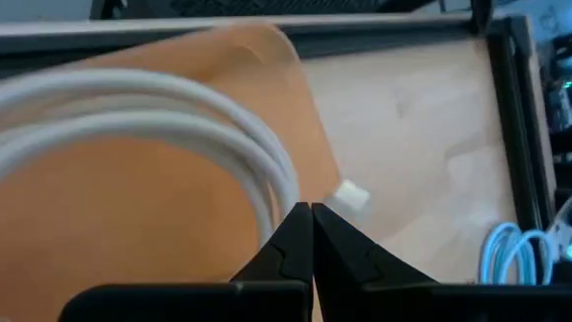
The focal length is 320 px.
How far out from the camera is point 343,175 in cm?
24.6

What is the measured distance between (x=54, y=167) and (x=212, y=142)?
7.3cm

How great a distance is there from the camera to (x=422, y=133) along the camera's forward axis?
12.36 inches

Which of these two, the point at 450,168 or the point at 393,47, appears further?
the point at 450,168

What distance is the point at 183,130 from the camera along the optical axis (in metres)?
0.117

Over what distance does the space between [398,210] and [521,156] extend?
10.75 inches

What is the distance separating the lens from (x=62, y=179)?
5.39 inches

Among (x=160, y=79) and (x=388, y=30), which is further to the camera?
(x=388, y=30)

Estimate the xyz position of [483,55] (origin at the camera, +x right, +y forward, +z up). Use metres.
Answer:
(0.249, 0.405, 0.132)

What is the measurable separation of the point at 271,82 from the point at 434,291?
0.185m

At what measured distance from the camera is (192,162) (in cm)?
17.0

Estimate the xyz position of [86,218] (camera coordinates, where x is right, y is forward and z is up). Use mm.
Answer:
(-90, 142, -26)

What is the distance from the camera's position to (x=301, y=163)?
218 millimetres

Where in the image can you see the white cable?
(275, 196)

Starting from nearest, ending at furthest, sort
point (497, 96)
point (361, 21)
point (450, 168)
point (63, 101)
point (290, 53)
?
point (63, 101) < point (290, 53) < point (361, 21) < point (450, 168) < point (497, 96)

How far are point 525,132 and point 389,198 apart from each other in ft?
1.005

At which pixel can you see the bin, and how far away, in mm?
[108, 223], 147 mm

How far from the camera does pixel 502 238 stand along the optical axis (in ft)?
1.279

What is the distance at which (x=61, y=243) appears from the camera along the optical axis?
13.7 cm
